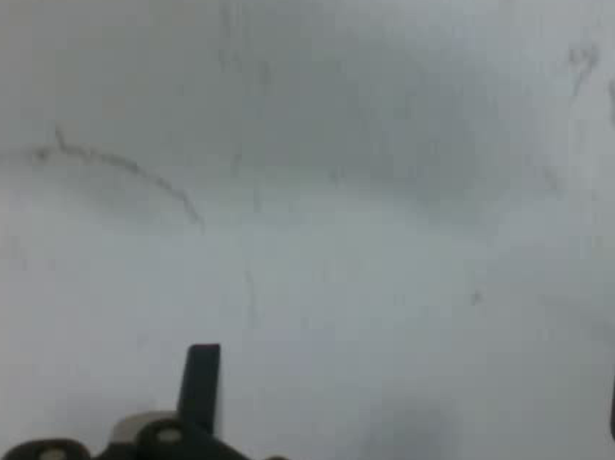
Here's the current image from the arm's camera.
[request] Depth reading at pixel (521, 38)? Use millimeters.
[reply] 268 millimetres
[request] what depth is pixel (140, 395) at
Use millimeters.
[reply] 277 millimetres
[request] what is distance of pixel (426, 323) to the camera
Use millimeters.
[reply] 279 millimetres
